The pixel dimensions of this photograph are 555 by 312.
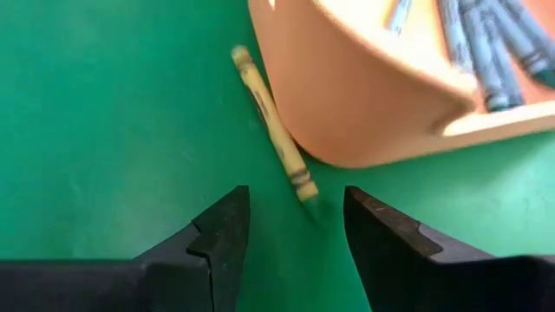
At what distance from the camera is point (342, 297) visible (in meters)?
0.107

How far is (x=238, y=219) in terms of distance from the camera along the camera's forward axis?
0.085 m

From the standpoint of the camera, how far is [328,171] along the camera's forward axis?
127 millimetres

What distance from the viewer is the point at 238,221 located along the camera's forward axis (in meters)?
0.084

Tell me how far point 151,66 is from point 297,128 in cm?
8.6

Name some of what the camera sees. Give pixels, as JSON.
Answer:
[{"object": "orange bin", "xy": [373, 95]}]

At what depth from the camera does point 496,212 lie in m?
0.128

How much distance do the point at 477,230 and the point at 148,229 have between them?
14.0 centimetres

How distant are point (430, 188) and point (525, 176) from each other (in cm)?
5.5

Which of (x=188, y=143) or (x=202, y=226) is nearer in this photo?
(x=202, y=226)

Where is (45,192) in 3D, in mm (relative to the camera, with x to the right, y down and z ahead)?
(-89, 15, 107)

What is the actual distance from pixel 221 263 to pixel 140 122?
8.4 centimetres

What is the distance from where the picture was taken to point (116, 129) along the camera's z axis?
0.122 metres

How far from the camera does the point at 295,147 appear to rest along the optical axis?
0.121 m

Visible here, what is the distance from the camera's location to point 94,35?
0.141m

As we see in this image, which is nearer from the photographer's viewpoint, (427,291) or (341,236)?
(427,291)

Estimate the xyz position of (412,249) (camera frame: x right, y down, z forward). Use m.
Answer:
(0.031, 0.021, 0.063)

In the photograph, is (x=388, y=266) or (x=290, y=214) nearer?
(x=388, y=266)
